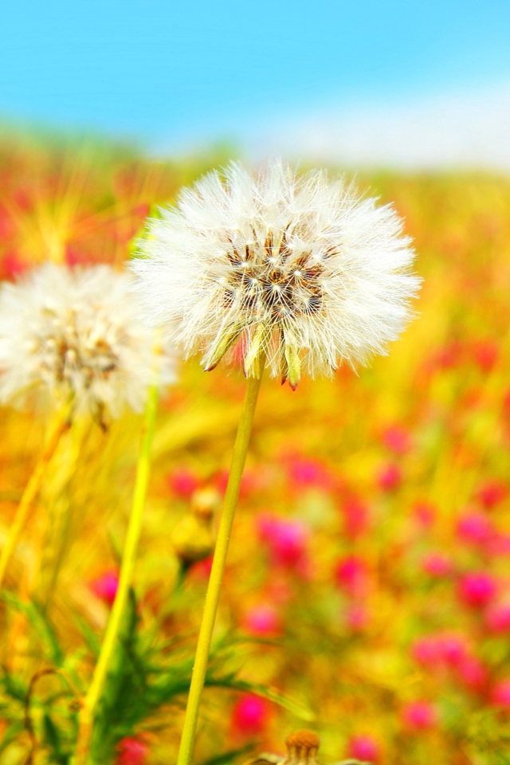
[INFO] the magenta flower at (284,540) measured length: 0.02 metres.
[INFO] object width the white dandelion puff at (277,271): 0.04 metres.
